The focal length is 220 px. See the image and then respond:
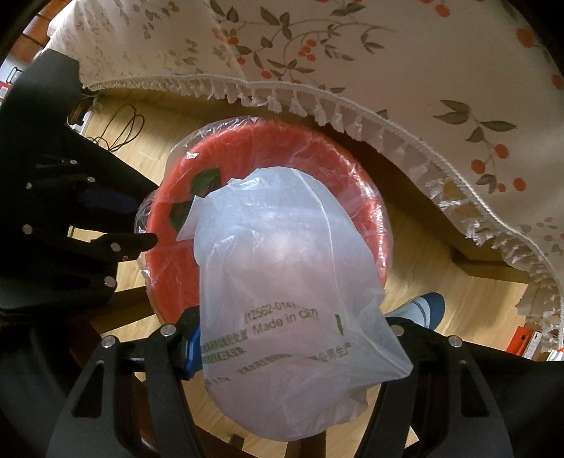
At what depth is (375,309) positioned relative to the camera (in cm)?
7.5

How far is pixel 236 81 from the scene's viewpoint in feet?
0.59

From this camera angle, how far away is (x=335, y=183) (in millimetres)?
253

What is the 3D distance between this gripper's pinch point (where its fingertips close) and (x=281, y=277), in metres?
0.06

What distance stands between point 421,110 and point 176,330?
0.18 m

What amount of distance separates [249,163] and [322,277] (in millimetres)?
257

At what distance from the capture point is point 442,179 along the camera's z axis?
136 mm

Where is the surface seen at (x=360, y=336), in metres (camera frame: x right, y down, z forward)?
(0.028, 0.035, 0.064)

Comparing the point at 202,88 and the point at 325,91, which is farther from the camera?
the point at 202,88

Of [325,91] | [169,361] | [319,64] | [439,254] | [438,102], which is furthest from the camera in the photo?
[439,254]

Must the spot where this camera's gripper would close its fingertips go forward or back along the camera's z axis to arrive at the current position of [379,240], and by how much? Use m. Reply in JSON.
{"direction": "forward", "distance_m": 0.071}

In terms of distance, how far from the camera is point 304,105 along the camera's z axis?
0.18 m

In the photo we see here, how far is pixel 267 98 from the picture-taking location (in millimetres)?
189

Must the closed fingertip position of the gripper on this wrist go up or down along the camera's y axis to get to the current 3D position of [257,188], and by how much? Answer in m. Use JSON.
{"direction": "up", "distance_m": 0.059}

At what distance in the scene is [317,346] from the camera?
0.208 feet

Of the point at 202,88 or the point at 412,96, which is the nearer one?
the point at 412,96

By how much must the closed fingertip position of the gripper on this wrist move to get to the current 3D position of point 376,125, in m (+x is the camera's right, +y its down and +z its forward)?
(0.079, -0.125, 0.020)

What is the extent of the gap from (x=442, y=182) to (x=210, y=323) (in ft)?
0.62

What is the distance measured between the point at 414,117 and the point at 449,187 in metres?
0.07

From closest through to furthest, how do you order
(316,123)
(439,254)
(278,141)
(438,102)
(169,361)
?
(169,361), (438,102), (316,123), (278,141), (439,254)

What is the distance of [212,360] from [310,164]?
9.62 inches

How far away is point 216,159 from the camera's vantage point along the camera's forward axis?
10.71 inches

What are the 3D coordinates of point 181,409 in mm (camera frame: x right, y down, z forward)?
(-26, 47, 40)

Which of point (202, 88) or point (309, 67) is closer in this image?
point (309, 67)

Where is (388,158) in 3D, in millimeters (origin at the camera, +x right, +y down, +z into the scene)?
(101, -70, 173)

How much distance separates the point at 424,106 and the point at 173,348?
0.612ft

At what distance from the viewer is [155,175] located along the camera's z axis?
0.59 metres
